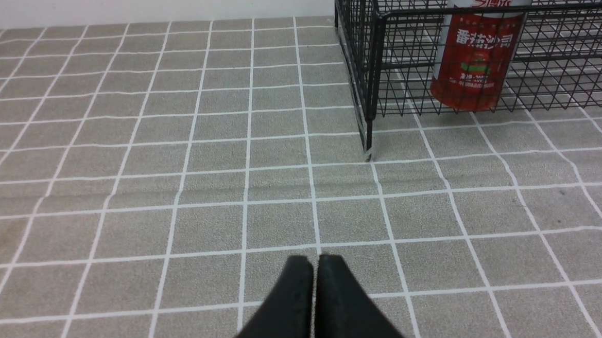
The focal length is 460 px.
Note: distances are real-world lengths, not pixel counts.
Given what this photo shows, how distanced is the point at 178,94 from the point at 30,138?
128 mm

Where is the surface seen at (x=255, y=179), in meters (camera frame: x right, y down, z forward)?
(-0.034, 0.008, 0.346)

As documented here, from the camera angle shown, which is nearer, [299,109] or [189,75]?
[299,109]

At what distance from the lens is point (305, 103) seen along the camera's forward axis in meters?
0.423

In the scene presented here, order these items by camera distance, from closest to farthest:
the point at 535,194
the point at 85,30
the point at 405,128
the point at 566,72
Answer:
the point at 535,194, the point at 405,128, the point at 566,72, the point at 85,30

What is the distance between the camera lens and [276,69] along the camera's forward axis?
1.549ft

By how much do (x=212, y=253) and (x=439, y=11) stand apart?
202 mm

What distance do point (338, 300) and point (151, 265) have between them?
0.737ft

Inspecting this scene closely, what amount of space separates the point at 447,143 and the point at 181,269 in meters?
0.227

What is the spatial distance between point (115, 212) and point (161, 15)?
322mm

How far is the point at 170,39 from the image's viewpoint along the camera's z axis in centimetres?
52.9

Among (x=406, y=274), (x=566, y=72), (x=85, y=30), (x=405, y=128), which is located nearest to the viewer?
(x=406, y=274)

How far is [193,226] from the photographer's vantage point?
312 mm

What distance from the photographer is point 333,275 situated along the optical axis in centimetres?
10.0

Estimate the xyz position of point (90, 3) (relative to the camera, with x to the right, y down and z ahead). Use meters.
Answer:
(-0.244, -0.193, 0.547)

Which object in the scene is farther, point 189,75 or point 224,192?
point 189,75

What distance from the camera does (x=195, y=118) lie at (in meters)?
0.409

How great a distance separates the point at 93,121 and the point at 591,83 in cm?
45.7

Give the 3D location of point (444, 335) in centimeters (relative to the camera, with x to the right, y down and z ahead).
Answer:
(7.7, 9.0, 25.0)

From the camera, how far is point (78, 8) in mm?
549

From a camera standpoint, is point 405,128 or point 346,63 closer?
point 405,128

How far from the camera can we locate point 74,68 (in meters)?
0.482

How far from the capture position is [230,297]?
0.270m
